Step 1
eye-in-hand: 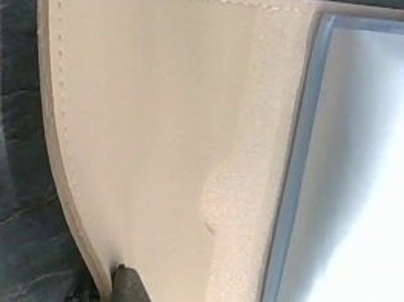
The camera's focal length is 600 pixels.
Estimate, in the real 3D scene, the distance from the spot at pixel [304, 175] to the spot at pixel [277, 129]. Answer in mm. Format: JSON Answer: {"estimate_mm": 17}
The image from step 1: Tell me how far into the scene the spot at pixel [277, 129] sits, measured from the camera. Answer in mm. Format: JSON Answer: {"estimate_mm": 165}
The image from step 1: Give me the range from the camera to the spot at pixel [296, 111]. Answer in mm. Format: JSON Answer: {"estimate_mm": 166}
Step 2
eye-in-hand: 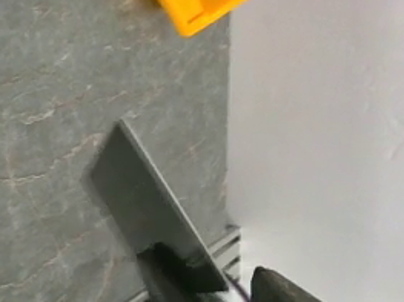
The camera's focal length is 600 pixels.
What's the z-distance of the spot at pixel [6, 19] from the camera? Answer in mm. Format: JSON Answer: {"estimate_mm": 374}
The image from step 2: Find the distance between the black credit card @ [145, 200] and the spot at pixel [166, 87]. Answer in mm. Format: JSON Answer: {"estimate_mm": 409}
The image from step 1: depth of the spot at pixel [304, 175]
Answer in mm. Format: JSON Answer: {"estimate_mm": 172}
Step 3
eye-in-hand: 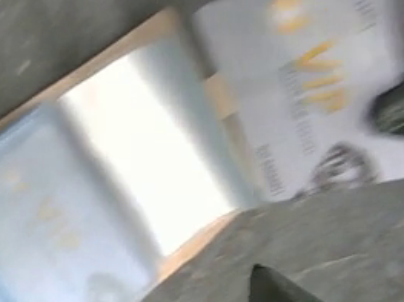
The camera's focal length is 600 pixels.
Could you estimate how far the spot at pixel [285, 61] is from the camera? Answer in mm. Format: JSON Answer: {"estimate_mm": 201}
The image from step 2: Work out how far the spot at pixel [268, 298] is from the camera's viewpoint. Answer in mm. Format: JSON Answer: {"estimate_mm": 133}
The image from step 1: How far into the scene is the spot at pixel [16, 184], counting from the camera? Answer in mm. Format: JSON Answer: {"estimate_mm": 134}
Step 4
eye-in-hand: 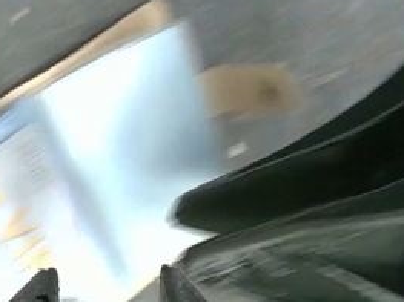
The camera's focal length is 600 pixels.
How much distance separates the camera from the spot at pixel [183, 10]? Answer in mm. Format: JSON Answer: {"estimate_mm": 273}
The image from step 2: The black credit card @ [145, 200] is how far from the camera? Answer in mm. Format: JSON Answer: {"estimate_mm": 193}
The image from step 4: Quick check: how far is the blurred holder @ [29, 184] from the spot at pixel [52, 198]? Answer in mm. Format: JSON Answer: {"estimate_mm": 12}
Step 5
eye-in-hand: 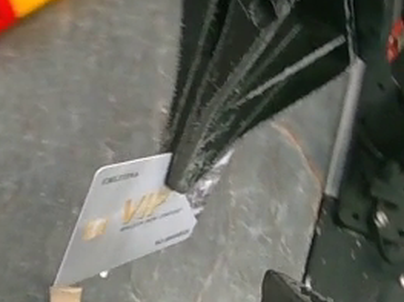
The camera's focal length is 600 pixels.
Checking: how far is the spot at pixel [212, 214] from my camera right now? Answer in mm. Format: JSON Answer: {"estimate_mm": 497}
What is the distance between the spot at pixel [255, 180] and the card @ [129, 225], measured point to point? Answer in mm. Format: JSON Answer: {"estimate_mm": 305}
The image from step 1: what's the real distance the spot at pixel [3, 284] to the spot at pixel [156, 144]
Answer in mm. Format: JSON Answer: {"estimate_mm": 50}
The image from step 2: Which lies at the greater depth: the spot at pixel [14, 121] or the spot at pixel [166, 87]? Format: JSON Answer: {"estimate": "spot at pixel [166, 87]"}
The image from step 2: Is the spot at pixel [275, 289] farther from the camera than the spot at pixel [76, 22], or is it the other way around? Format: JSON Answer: {"estimate": "spot at pixel [76, 22]"}
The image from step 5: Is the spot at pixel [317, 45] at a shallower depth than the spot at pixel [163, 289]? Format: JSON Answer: {"estimate": true}
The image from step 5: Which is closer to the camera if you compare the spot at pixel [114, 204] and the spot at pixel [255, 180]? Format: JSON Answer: {"estimate": "spot at pixel [114, 204]"}
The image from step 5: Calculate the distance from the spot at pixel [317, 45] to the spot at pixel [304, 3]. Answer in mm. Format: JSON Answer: {"estimate_mm": 14}
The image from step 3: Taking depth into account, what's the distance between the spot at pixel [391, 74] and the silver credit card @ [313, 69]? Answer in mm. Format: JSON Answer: {"estimate_mm": 23}
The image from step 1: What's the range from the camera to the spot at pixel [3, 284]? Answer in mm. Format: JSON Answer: {"estimate_mm": 140}
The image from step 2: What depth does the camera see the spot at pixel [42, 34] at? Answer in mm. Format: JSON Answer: {"estimate_mm": 408}
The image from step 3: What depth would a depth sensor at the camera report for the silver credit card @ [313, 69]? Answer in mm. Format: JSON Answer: {"estimate_mm": 201}
